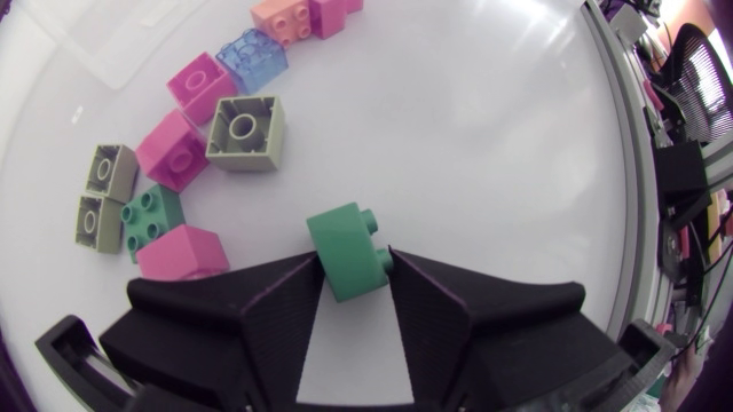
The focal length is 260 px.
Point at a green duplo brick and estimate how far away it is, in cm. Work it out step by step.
Pixel: (346, 243)
Opposite edges: (336, 208), (368, 292)
Size in the image = √((368 - 336)² + (292 - 208)²) = 90 px
Real size ≈ 3.1 cm
Distance = focal length · real size / size in the image = 260 · 3.1 / 90 = 9.0 cm
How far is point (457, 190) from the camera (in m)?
0.13
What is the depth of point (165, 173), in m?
0.10
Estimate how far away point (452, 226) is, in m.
0.12
